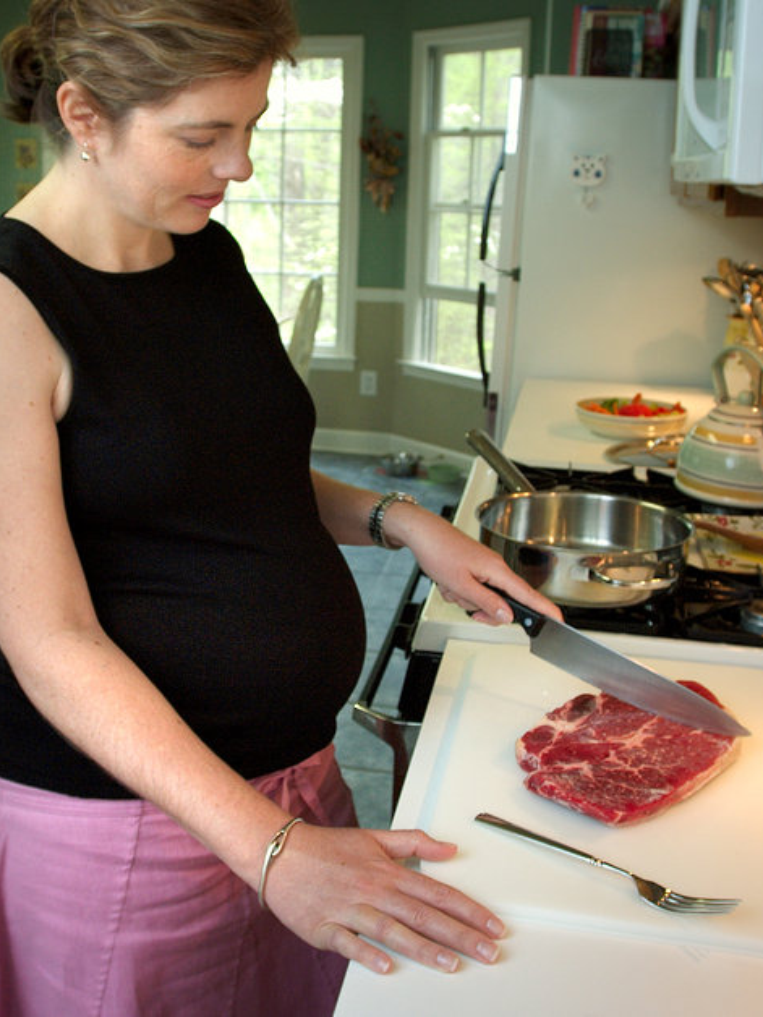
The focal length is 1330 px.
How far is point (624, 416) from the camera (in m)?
2.812
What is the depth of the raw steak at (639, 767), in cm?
120.4
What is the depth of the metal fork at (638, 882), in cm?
99.3
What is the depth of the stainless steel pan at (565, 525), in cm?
172.3
